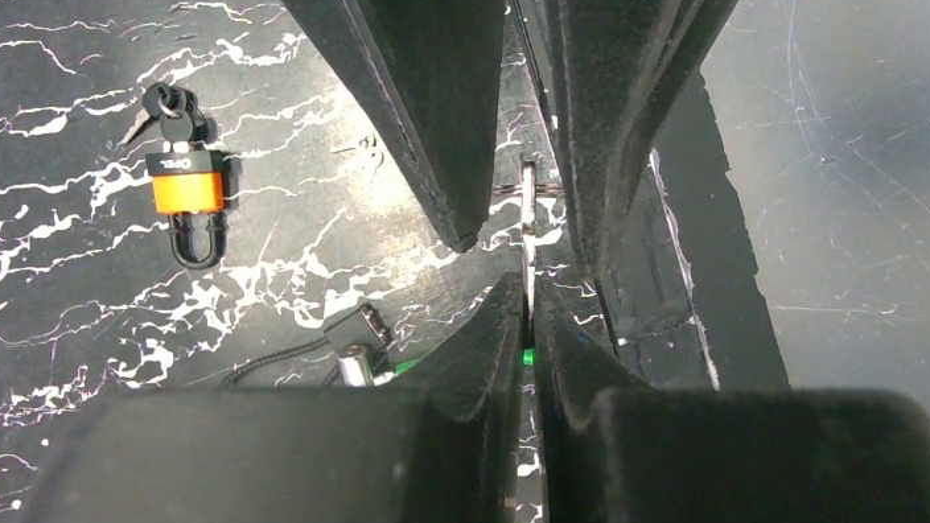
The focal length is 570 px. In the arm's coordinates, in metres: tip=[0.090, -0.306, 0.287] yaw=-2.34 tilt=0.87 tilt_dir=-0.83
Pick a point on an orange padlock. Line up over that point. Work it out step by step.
Orange padlock: pixel (188, 182)
Where the gripper would land: (503, 242)
Offset right in the picture: about -0.216 m
Offset up in the picture: about 0.040 m
Picture right, in the arm's axes = (cos(yaw), sin(yaw)) = (cos(-2.34), sin(-2.34)) = (-0.696, -0.718)
Picture up, in the arm's axes = (-sin(yaw), cos(yaw)) = (0.718, -0.696)
Move = offset right * picture right + offset up * picture up = -0.216 * (-0.696, -0.718) + 0.040 * (0.718, -0.696) = (0.179, 0.127) m
Target = tip + move = (0.090, -0.306) + (0.179, 0.127) = (0.269, -0.179) m
Distance to move = sqrt(0.179^2 + 0.127^2) = 0.219 m
Lined up already (within 0.02 m)? 0.219 >= 0.02, so no
